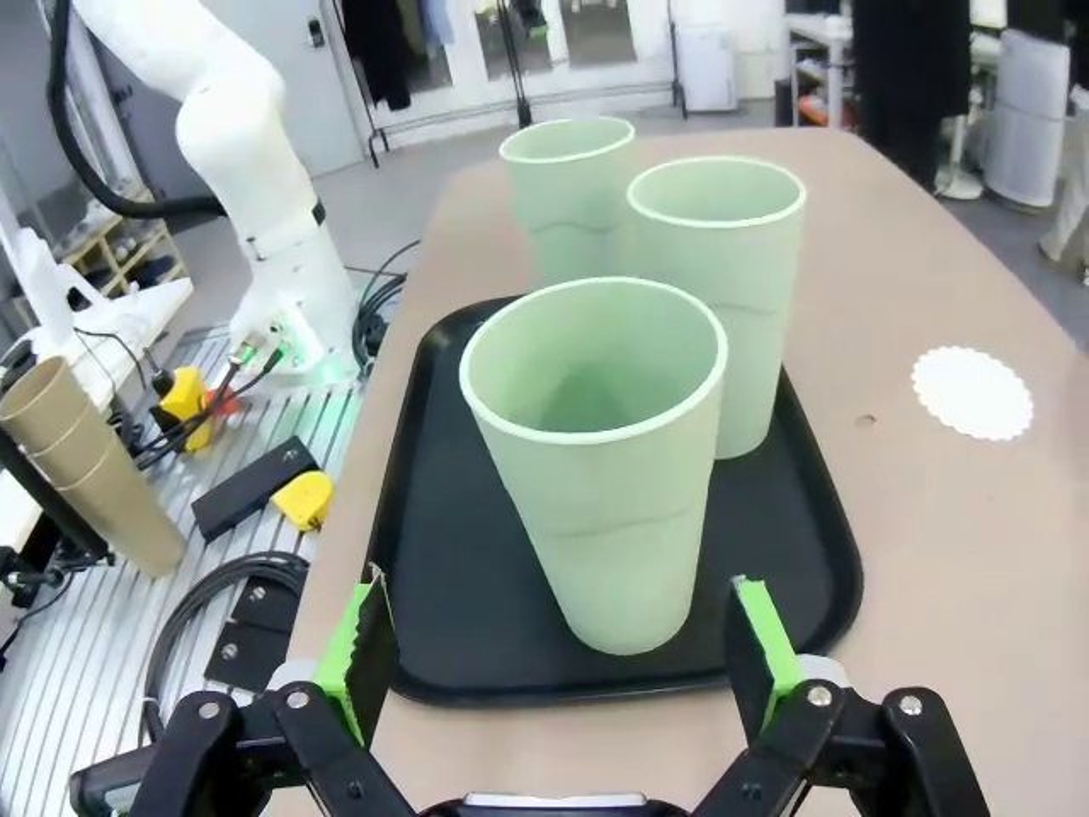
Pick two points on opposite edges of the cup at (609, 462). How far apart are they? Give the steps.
Actual size ≈ 7.3 cm
Edges: (516, 504), (717, 415)
Size in pixels = √((717 − 516)² + (504 − 415)²) = 220 px
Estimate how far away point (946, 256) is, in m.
0.486
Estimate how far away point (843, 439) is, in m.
0.357
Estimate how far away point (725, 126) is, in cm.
313.8
